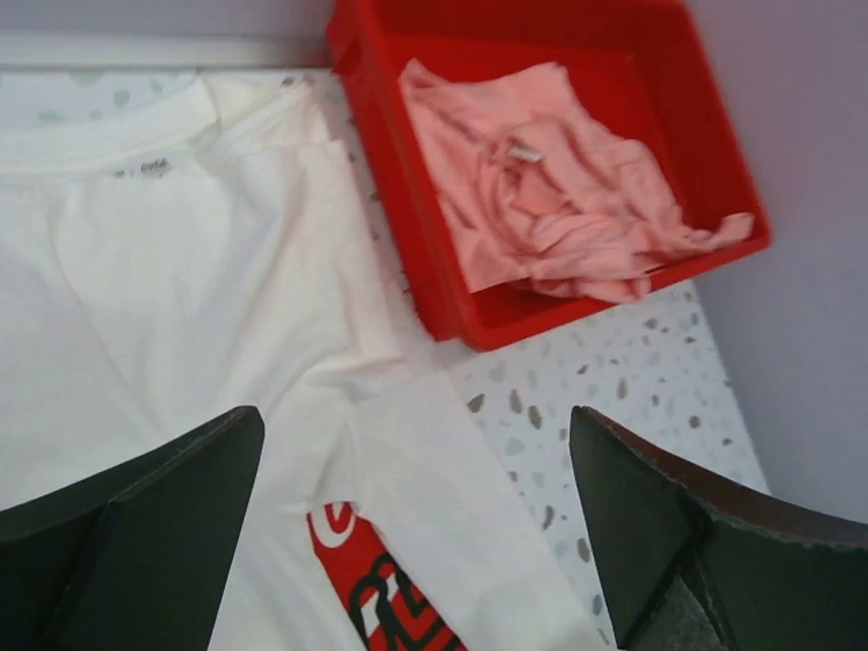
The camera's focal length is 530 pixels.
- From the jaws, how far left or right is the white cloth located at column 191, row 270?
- Looks like 0.145m to the left.
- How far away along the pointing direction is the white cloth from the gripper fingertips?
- Estimated 0.163m.
